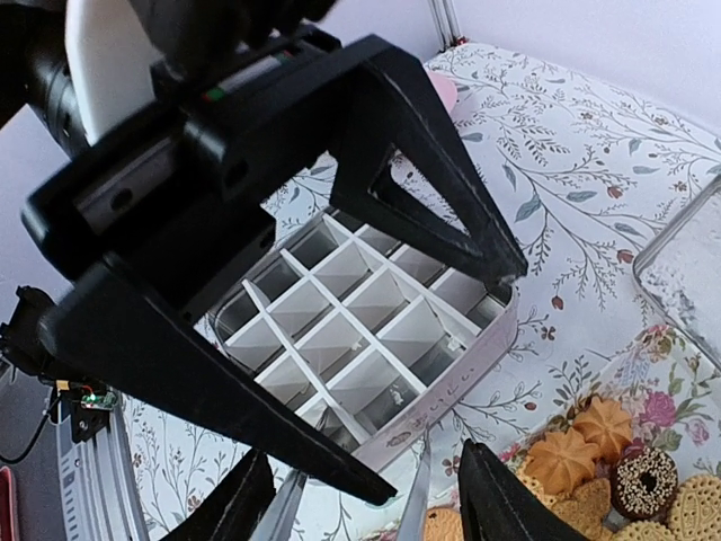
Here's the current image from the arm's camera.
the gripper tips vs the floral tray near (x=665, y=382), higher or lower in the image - lower
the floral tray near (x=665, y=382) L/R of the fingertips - right
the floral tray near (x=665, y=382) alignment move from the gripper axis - right by 20 cm, down by 7 cm
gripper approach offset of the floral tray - 8 cm
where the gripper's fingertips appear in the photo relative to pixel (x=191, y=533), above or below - above
